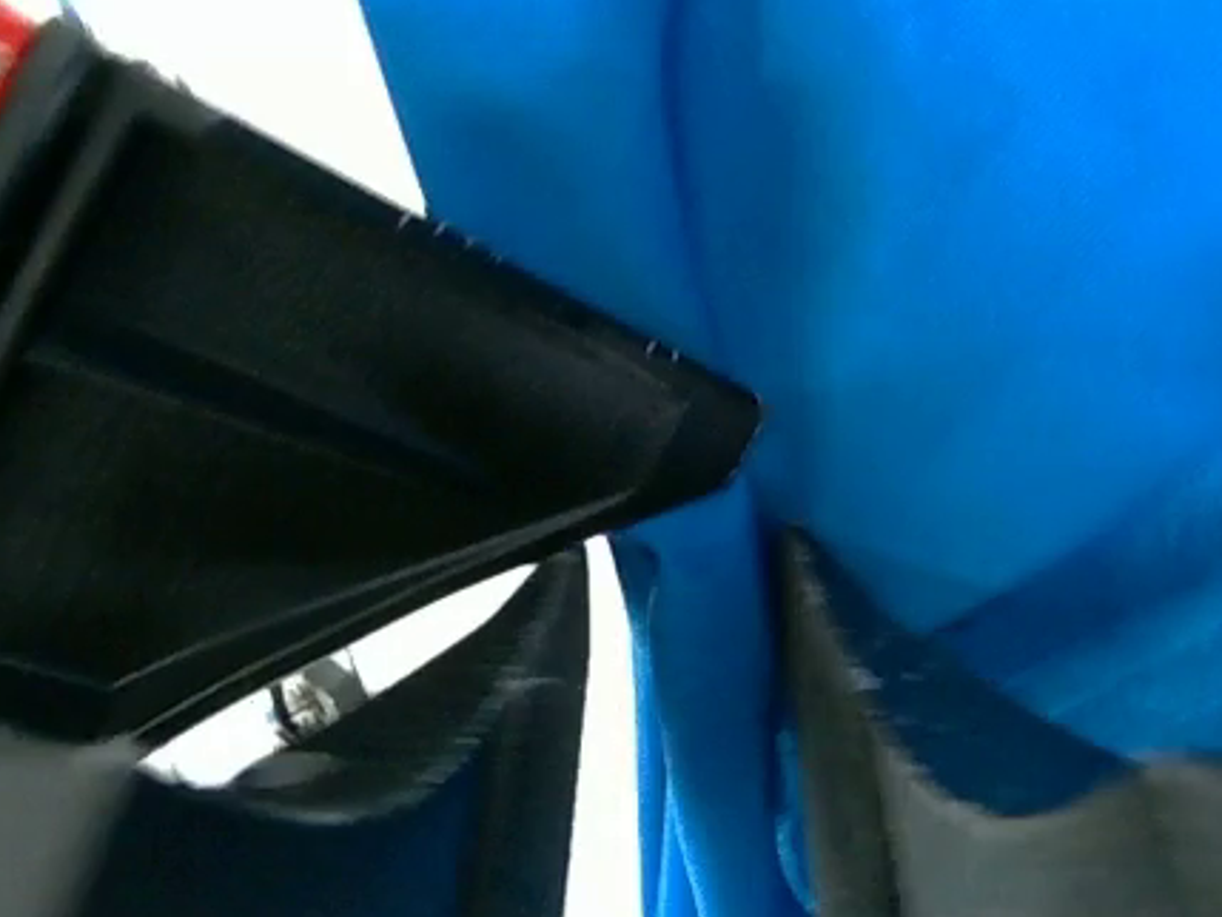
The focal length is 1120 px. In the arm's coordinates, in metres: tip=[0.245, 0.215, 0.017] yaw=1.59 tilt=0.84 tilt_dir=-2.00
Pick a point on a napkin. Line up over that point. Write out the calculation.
Napkin: pixel (1081, 152)
Where the gripper would land: (686, 562)
Offset right in the picture ≈ 0.037 m
Offset up in the picture ≈ 0.061 m
Picture right, in the arm's axes = (cos(yaw), sin(yaw)) = (cos(1.59), sin(1.59)) = (-0.019, 1.000)
Picture up, in the arm's axes = (-sin(yaw), cos(yaw)) = (-1.000, -0.019)
Move = offset right * picture right + offset up * picture up = 0.037 * (-0.019, 1.000) + 0.061 * (-1.000, -0.019) = (-0.062, 0.036) m
Target = tip + move = (0.245, 0.215) + (-0.062, 0.036) = (0.183, 0.251) m
Distance to move = sqrt((-0.062)^2 + 0.036^2) = 0.072 m
Lined up already (within 0.02 m)? 0.072 >= 0.02, so no
